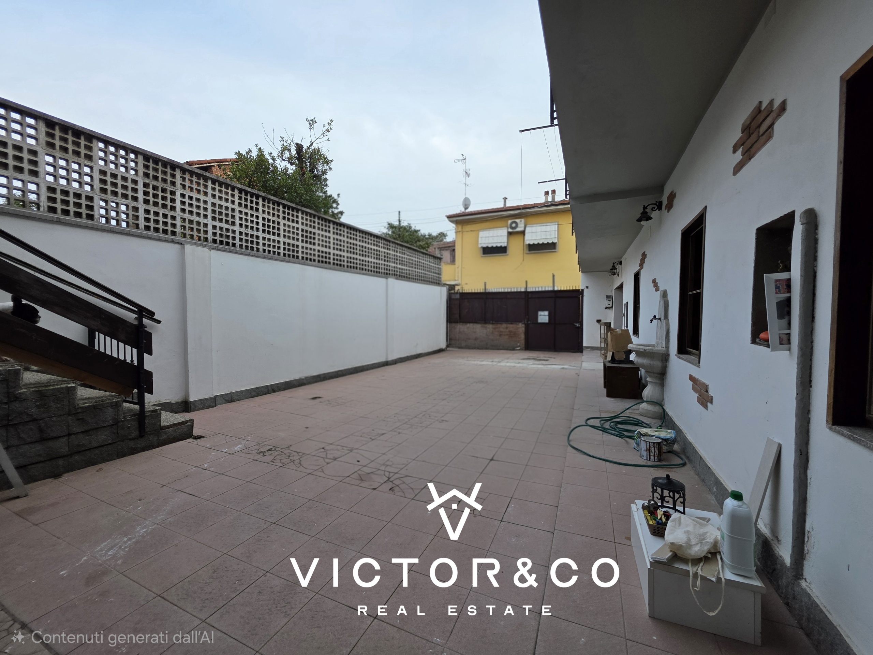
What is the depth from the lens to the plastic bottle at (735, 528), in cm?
138.5
